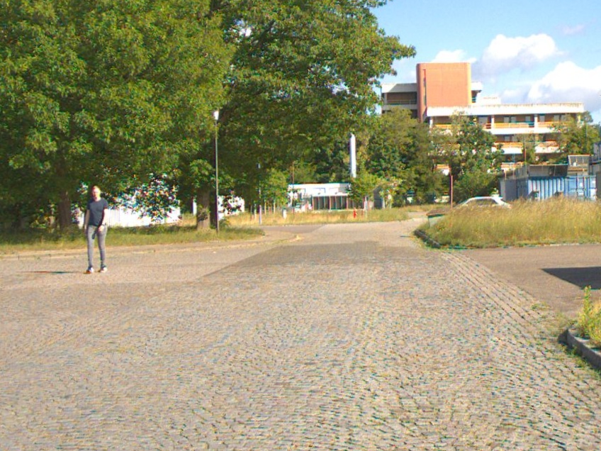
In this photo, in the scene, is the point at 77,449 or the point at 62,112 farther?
the point at 62,112

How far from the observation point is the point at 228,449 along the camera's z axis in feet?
23.1

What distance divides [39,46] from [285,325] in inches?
1026

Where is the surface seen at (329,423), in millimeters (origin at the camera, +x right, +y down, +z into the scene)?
(204, 1283, 7846)

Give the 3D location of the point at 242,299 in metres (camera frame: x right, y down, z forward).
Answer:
(-0.91, 1.13, 18.51)

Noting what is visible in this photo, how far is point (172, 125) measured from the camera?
41.3 meters

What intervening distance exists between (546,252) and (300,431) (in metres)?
23.3

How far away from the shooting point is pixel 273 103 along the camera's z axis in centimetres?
6276

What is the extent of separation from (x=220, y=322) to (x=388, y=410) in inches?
274

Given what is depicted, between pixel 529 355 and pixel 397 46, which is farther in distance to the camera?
pixel 397 46

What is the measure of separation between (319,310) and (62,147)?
964 inches

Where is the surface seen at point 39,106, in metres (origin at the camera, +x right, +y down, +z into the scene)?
(-8.06, -3.54, 36.67)

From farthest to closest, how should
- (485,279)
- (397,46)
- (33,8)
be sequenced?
1. (397,46)
2. (33,8)
3. (485,279)

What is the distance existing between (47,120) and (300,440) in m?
31.5

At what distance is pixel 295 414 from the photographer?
27.3 feet

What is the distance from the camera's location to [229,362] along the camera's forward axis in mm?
11116

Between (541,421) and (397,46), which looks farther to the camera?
(397,46)

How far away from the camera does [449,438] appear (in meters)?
7.45

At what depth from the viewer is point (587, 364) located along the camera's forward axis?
10.6 m

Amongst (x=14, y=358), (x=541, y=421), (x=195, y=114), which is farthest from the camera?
(x=195, y=114)

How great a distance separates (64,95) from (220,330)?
25296 millimetres

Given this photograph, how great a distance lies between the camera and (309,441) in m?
7.36

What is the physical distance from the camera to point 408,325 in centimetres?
1438
